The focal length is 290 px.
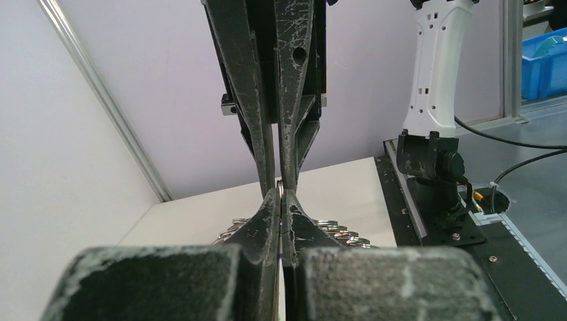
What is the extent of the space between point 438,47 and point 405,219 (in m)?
0.287

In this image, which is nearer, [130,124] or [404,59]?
[404,59]

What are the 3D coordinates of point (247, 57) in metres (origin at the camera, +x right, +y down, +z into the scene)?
(-0.021, -0.058, 0.159)

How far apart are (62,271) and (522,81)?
117.5 centimetres

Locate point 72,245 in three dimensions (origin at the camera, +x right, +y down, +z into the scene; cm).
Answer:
(-49.5, 19.1, 66.2)

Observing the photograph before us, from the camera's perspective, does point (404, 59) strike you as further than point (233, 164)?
No

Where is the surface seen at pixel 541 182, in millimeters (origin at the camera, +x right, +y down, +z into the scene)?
(430, 33, 480)

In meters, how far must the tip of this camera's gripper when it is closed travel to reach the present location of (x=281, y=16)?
0.096

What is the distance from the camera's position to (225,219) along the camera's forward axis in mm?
708

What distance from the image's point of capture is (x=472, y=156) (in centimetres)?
60.9

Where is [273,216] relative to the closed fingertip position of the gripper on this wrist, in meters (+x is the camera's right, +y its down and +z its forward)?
(-0.002, 0.002, -0.045)

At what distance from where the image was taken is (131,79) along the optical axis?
2.657 feet

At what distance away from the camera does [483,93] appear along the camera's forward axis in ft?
2.270

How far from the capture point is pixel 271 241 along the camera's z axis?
0.082 metres

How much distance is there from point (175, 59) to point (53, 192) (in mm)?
432

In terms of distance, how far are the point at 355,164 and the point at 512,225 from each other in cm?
36.9

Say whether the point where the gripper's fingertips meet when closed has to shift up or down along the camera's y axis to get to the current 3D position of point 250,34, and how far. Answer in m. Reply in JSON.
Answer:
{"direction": "up", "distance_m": 0.088}

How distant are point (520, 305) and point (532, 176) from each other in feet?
0.908

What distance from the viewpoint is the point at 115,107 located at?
2.772 feet

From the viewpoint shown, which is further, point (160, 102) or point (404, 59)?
point (160, 102)

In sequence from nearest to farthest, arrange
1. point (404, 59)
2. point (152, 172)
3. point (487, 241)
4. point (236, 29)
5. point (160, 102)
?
1. point (236, 29)
2. point (487, 241)
3. point (404, 59)
4. point (160, 102)
5. point (152, 172)

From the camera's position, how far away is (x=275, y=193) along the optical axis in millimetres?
136

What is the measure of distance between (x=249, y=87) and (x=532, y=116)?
0.778 meters

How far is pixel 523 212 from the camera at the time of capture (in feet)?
1.441

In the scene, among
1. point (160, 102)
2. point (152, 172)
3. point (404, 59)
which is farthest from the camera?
point (152, 172)

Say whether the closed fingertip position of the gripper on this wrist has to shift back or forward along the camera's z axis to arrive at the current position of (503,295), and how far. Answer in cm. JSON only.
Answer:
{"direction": "forward", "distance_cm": 18.9}

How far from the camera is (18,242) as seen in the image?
56.6cm
